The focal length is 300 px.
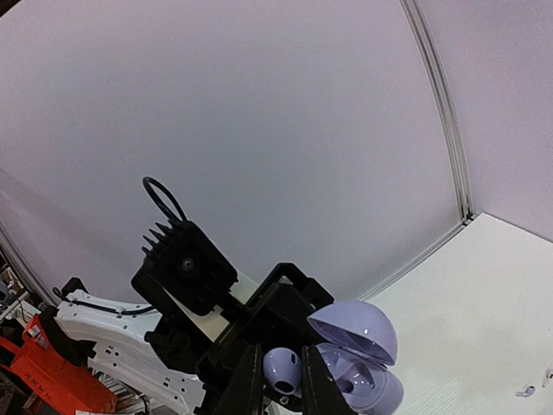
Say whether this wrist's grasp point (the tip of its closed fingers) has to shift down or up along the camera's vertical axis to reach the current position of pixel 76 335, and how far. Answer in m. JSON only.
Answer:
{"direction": "down", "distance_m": 0.129}

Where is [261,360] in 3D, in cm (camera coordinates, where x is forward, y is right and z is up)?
(8.7, -0.5, -5.0)

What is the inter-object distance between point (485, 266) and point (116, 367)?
2.442 feet

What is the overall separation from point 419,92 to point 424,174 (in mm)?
201

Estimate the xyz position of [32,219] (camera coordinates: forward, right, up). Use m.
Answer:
(0.447, -0.491, -0.025)

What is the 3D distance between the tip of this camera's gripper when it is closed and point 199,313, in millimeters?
76

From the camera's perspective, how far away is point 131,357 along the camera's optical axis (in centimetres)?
37.5

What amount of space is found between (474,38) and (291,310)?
62.4cm

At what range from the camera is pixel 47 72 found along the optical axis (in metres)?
0.384

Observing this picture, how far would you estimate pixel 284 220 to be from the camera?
0.597m

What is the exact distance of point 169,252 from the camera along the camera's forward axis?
139mm

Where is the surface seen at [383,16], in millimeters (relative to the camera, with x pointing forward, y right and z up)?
(529, 232, 418)

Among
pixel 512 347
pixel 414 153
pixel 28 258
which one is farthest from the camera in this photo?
pixel 414 153

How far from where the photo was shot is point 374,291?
69.6cm

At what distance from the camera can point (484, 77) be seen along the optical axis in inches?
18.63

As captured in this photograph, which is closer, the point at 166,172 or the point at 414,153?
the point at 166,172

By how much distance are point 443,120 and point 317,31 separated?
38.5cm

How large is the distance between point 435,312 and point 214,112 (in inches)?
22.92

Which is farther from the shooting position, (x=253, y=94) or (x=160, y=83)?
(x=253, y=94)

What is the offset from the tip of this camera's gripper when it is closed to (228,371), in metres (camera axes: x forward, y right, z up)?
(0.057, -0.030, -0.042)

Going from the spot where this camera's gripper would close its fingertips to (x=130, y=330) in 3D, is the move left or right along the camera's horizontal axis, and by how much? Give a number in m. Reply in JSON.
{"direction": "left", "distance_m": 0.172}

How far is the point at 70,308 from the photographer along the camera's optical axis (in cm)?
32.8

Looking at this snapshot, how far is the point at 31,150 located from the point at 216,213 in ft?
1.292

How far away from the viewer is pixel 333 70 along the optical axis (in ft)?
1.759

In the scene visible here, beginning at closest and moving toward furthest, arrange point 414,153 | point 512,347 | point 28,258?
point 512,347 < point 28,258 < point 414,153

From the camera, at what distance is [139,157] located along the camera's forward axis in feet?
1.587

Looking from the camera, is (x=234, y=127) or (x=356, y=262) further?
(x=356, y=262)
